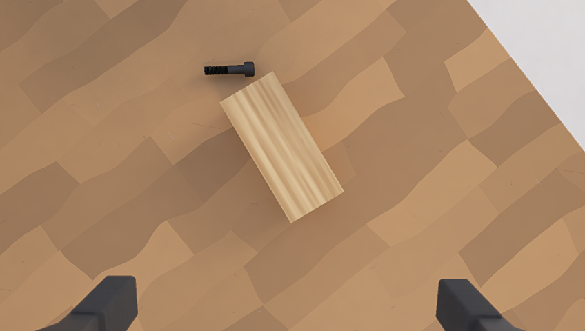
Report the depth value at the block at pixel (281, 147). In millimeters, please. Around 223 millimeters.
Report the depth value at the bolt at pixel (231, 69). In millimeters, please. Around 244 millimeters.
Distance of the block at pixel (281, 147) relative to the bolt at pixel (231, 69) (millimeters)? Around 64 millimeters.
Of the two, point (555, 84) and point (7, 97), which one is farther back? Point (555, 84).
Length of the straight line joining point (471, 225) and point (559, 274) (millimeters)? Around 67 millimeters.
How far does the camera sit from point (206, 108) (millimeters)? Around 251 millimeters.
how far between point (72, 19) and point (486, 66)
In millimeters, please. Around 275 millimeters.
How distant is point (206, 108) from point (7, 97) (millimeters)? Around 131 millimeters.
